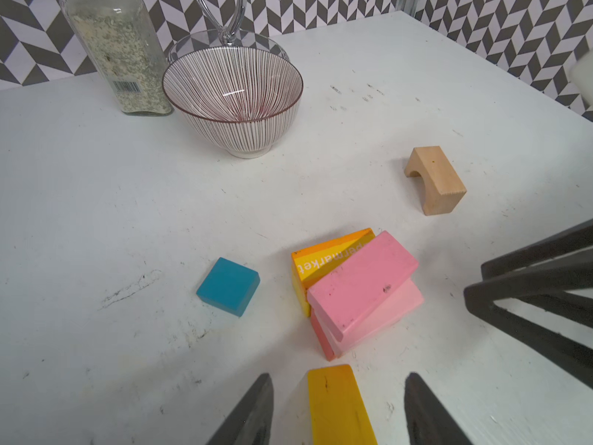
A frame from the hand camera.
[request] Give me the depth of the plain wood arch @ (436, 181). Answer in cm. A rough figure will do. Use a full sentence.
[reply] The plain wood arch @ (436, 181) sits 21 cm from the camera.
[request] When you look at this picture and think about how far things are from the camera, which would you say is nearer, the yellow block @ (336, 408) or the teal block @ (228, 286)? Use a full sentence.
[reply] Out of the yellow block @ (336, 408) and the teal block @ (228, 286), closest to the camera is the yellow block.
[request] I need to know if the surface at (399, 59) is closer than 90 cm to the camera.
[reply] yep
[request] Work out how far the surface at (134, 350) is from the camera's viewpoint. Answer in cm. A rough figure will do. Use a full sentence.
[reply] Looking through the camera, the surface at (134, 350) is about 17 cm away.
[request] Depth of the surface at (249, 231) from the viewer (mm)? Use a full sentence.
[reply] From where the picture was taken, the surface at (249, 231) is about 221 mm away.
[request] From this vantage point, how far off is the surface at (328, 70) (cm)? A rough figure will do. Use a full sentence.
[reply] The z-distance from the camera to the surface at (328, 70) is 38 cm.
